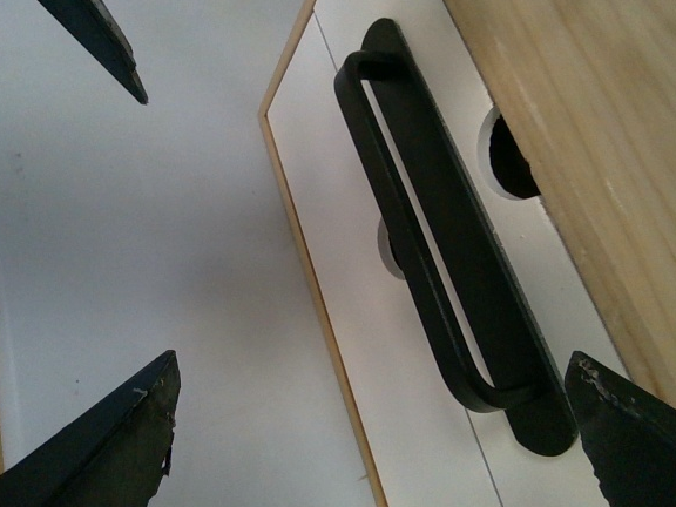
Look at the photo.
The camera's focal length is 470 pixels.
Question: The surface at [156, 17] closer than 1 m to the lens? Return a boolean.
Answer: true

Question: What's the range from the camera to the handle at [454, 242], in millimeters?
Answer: approx. 204 mm

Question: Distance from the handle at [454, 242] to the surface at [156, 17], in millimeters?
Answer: approx. 348 mm

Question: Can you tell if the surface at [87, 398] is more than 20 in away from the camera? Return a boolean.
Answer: false

